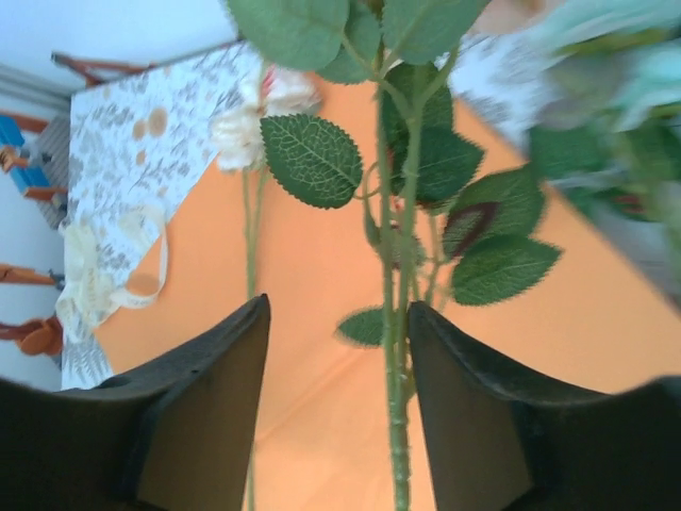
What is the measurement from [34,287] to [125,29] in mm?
455

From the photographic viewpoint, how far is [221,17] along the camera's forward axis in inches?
17.64

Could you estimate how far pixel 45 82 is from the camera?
2.149 ft

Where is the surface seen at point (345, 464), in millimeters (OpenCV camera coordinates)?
(2, 196, 387)

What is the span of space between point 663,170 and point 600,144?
37 millimetres

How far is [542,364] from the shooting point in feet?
0.994

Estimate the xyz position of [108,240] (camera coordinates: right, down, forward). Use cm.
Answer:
(-33.8, -2.0, 59.9)

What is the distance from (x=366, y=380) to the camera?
1.237ft

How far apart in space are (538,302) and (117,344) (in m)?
0.545

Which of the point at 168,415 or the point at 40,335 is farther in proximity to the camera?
the point at 40,335

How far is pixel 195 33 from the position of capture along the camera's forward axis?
0.485 m

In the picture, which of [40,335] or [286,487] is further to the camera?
[40,335]

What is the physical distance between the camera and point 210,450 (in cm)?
8.4

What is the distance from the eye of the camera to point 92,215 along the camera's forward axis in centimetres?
62.2

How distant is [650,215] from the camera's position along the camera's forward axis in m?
0.263

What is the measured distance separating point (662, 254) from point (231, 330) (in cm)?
28.2

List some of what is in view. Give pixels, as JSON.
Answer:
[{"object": "green stem", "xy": [396, 427]}]

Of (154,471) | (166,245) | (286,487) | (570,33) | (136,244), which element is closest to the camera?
(154,471)
